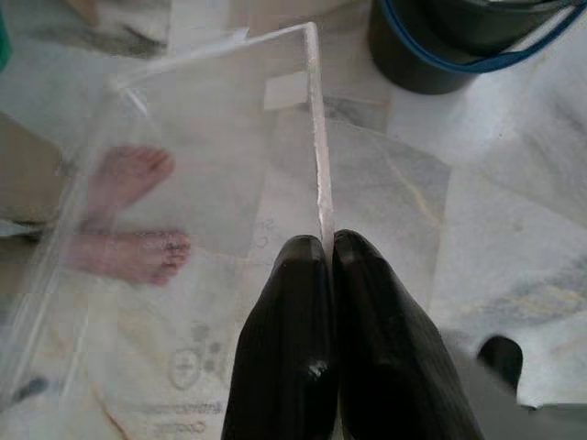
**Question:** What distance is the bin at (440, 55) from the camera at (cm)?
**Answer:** 53.6 cm

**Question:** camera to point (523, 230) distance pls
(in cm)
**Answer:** 64.3 cm

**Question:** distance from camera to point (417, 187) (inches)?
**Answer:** 26.2 in

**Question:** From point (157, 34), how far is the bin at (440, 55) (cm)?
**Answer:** 58.0 cm

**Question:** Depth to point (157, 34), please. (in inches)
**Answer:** 30.9 in

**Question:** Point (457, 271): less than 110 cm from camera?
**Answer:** yes

